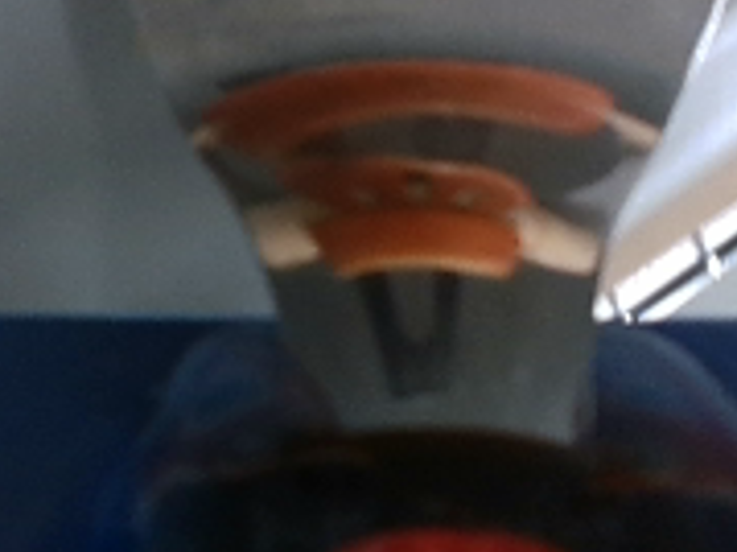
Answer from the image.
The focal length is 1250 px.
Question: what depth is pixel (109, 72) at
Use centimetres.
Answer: It's 10.3 centimetres away.

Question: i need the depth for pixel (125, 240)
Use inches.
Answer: Maybe 4.0 inches.

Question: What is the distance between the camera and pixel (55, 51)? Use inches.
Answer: Pixel (55, 51) sits about 4.0 inches away.

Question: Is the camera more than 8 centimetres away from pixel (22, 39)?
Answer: Yes.

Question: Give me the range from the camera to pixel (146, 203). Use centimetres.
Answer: Maybe 10.3 centimetres.

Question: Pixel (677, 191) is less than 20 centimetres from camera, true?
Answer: Yes.

